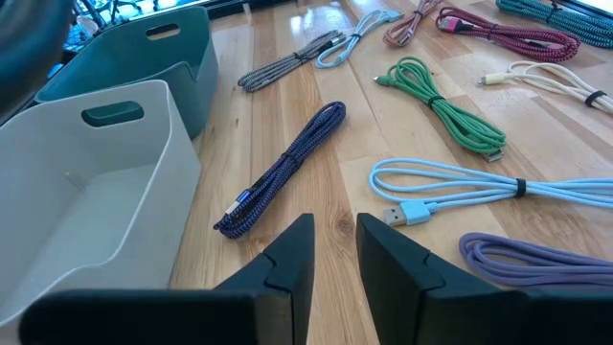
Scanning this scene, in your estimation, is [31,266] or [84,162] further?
[84,162]

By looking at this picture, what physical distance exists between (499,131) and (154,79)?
0.925ft

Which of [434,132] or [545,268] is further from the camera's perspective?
[434,132]

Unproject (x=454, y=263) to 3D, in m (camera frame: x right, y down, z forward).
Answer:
(0.086, 0.052, 0.182)

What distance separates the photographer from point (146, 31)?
417 millimetres

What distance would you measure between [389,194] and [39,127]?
11.73 inches

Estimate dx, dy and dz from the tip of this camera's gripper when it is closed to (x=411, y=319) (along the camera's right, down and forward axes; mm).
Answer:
(11, 11, -46)

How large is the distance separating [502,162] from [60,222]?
370 mm

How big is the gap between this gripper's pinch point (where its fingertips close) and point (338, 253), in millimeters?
98

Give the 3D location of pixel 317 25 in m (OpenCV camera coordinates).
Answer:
(0.014, -0.241, 0.497)

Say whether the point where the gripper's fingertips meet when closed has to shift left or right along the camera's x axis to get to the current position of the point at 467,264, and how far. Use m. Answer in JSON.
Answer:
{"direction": "right", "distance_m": 0.083}

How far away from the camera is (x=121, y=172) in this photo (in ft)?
1.012

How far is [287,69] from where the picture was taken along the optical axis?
39.8 cm

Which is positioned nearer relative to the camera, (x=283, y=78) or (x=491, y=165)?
(x=491, y=165)

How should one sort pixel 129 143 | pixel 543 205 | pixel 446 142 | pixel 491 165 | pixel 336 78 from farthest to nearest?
pixel 336 78, pixel 129 143, pixel 446 142, pixel 491 165, pixel 543 205

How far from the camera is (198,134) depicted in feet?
1.096

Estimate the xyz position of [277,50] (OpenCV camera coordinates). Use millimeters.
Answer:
(-46, -184, 455)

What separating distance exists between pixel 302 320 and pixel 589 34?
0.413 metres

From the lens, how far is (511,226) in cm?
19.1

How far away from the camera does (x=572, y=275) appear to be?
0.516ft

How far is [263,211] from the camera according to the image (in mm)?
240

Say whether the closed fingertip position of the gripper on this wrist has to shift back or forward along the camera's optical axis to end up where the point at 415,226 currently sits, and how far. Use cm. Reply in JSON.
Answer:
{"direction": "forward", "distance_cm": 9.5}

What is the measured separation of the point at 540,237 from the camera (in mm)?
183

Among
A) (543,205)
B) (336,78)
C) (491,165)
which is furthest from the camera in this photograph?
(336,78)

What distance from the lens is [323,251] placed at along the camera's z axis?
8.07 inches

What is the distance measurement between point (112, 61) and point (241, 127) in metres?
0.226

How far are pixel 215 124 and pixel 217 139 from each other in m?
0.031
